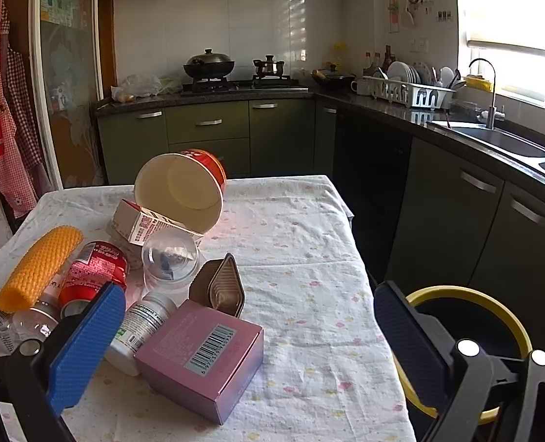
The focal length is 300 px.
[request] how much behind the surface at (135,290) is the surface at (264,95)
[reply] 121.9 cm
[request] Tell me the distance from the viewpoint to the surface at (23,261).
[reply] 22.9 cm
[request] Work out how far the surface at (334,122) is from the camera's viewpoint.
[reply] 144.0 cm
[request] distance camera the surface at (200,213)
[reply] 41.2 cm
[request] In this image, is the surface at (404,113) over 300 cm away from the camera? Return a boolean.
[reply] false
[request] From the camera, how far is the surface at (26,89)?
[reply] 77.6 cm
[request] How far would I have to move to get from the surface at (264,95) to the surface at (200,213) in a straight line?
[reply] 132.6 cm
